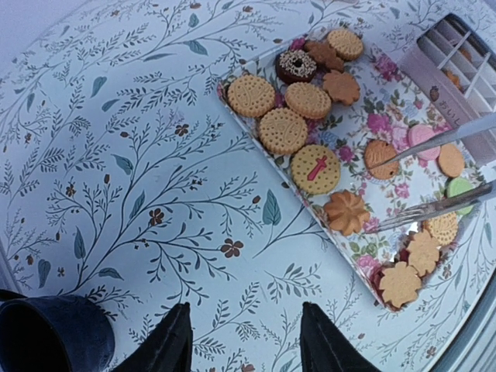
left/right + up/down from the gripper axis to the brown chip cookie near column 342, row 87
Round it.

4 in right, 3 in up

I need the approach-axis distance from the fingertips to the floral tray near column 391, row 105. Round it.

About 9 in

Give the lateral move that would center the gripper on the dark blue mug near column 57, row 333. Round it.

5 in left

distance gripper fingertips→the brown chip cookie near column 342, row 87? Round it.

About 10 in

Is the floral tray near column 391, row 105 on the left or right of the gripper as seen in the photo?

Right

